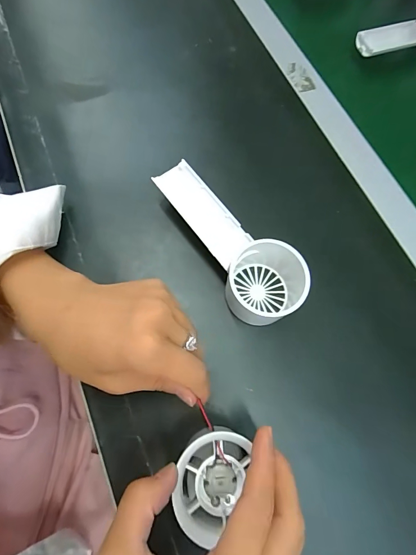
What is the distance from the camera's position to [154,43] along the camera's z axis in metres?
0.367

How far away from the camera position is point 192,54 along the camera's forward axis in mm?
365

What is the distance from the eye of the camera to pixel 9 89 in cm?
32.8

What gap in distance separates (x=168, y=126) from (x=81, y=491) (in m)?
0.415

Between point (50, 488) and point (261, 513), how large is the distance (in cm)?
28.4

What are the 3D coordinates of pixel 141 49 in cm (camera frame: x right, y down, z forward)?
(-7.8, -27.0, 36.6)

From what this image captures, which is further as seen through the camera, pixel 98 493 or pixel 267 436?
pixel 98 493

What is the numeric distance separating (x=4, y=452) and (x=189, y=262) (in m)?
0.238

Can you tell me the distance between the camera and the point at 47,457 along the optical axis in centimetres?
36.0

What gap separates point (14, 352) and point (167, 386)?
213 mm

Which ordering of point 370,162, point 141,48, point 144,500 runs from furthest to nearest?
point 141,48, point 370,162, point 144,500

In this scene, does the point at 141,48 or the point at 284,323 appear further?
the point at 141,48

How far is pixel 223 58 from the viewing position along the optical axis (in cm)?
36.3

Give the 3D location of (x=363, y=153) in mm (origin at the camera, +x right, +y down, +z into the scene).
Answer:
(163, -131, 332)

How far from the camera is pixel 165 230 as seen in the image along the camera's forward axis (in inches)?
12.07

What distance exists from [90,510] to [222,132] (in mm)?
440

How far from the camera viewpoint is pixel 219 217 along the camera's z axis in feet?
0.889

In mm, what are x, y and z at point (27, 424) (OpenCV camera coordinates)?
(-164, 131, 317)

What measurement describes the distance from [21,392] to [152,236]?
205 mm

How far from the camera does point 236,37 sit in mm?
367

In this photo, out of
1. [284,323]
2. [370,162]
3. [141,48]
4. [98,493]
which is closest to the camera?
[284,323]

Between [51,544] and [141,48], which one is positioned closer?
[51,544]

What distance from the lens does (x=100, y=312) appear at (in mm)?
204
